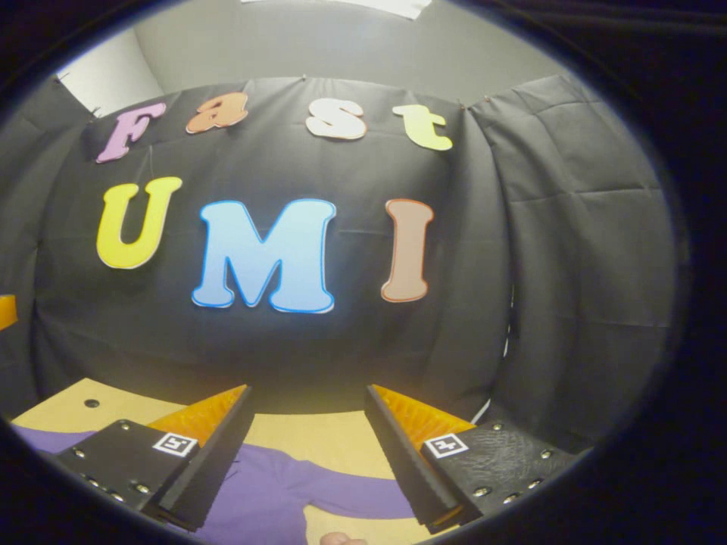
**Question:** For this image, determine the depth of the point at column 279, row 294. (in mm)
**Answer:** 581 mm

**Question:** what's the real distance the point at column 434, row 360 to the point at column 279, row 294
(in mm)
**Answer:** 547 mm

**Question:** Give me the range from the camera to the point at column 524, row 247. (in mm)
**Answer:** 708 mm

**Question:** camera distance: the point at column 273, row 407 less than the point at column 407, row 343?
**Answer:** yes

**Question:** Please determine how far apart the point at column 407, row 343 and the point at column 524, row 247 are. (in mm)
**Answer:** 542 mm

